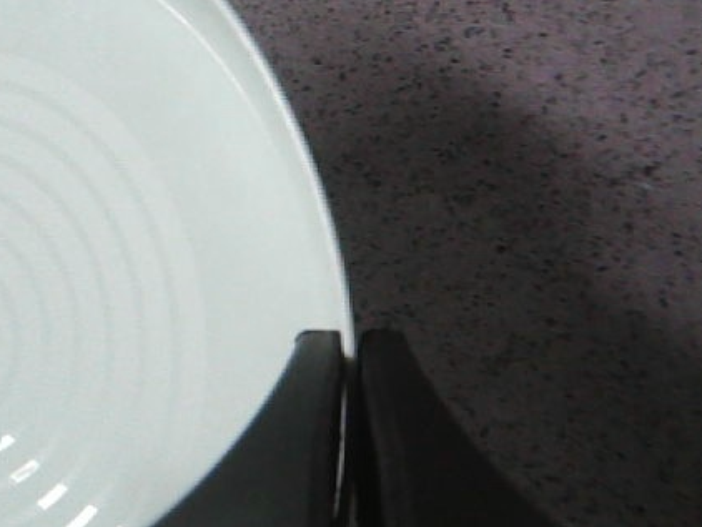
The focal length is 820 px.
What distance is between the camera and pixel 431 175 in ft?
0.84

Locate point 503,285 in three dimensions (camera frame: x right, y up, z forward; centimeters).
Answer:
(4.5, -0.6, 24.3)

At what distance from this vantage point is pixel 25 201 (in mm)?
156

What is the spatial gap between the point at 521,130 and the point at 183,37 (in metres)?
0.13

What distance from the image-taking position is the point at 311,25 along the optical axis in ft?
0.93

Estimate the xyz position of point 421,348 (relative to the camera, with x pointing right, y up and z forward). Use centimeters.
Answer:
(2.1, -2.5, 24.9)

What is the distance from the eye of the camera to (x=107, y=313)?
0.15 m

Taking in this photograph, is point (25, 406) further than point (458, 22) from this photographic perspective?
No

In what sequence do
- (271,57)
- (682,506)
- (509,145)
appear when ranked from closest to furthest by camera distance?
1. (682,506)
2. (509,145)
3. (271,57)

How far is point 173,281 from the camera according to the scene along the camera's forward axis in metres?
0.15

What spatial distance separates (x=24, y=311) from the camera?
0.16 meters

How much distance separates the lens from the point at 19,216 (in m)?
0.16

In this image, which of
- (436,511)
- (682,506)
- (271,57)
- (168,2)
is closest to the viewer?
(436,511)

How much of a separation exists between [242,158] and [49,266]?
44 millimetres

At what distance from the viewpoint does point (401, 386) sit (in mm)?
99

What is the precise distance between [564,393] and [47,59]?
15.8 centimetres

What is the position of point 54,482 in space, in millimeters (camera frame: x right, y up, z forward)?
(-54, -40, 155)

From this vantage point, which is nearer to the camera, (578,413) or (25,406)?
(25,406)

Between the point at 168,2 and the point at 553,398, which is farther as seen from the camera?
the point at 553,398

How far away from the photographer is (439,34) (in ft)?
0.87

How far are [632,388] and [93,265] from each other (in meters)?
0.15

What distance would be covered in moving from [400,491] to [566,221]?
17.4 centimetres
